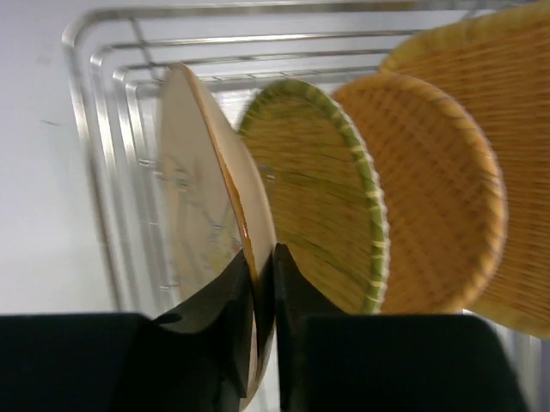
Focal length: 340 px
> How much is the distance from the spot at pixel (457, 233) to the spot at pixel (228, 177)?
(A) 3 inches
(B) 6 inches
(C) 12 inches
(B) 6 inches
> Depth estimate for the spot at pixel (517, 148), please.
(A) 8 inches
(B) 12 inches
(A) 8 inches
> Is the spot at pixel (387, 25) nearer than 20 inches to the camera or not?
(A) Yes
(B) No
(A) Yes
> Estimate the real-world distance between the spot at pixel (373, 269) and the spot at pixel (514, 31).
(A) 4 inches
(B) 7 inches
(B) 7 inches
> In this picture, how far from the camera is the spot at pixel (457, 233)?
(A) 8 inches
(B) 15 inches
(A) 8 inches
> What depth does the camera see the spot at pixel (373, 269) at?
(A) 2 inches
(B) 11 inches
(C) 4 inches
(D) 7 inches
(D) 7 inches
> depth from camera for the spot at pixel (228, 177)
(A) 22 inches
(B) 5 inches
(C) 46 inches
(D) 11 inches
(B) 5 inches
